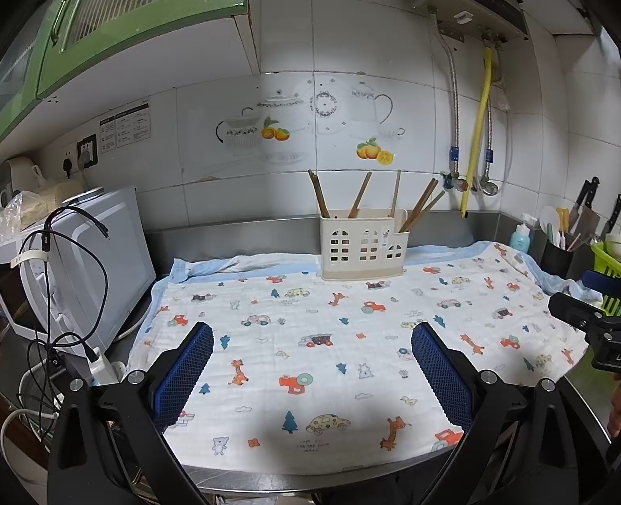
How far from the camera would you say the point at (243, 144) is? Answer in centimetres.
52.0 cm
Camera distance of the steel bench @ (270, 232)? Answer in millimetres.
589 mm
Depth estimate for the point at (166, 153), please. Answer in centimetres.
49.4 cm
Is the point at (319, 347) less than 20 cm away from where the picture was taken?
No
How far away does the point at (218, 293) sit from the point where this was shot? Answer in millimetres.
501 mm
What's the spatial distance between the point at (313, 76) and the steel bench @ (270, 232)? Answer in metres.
0.394 m
